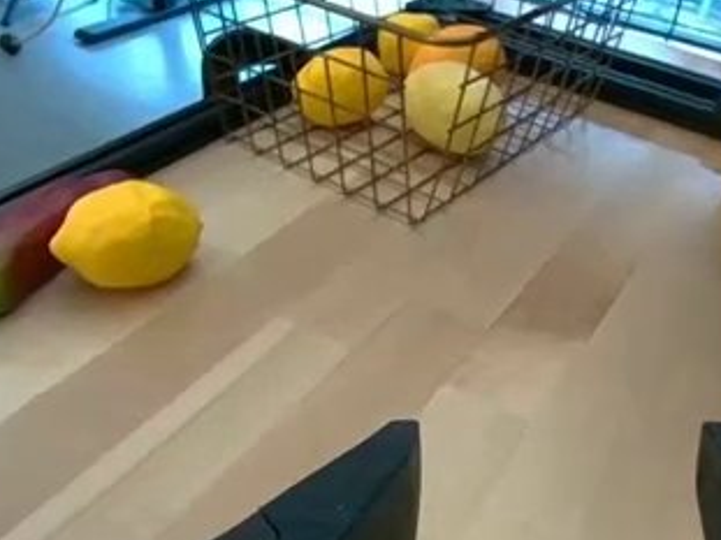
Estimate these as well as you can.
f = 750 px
The photo places the spot at pixel column 594, row 225 at a depth of 46 cm.
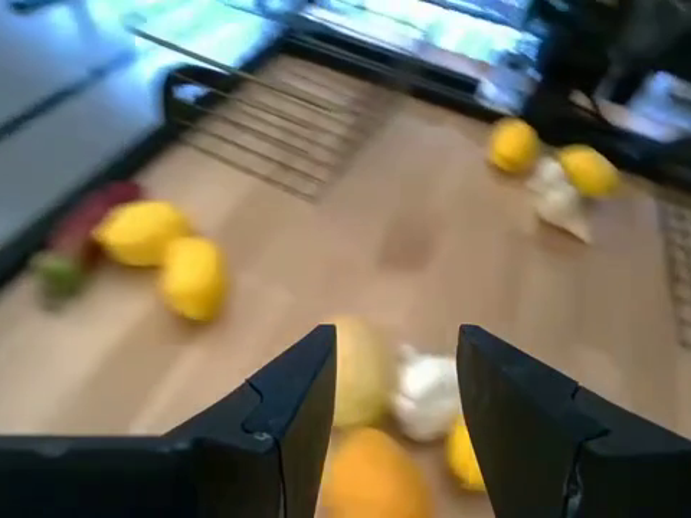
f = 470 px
The photo places the spot at pixel column 226, row 39 at a depth of 61 cm.
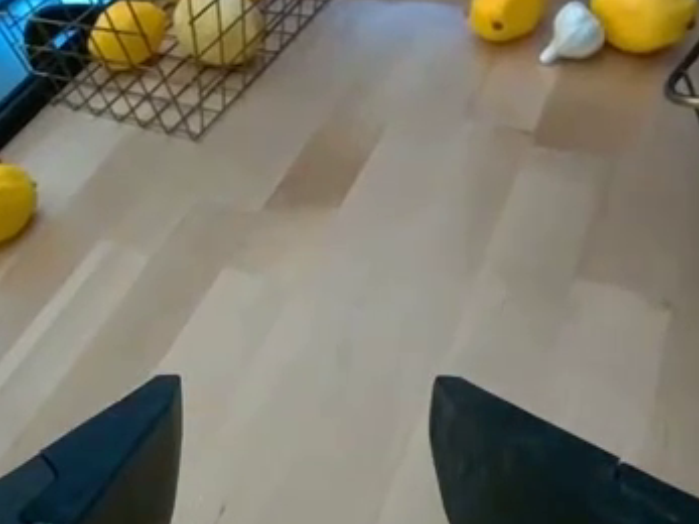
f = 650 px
The photo places the spot at pixel column 190, row 164 at a depth of 46 cm.
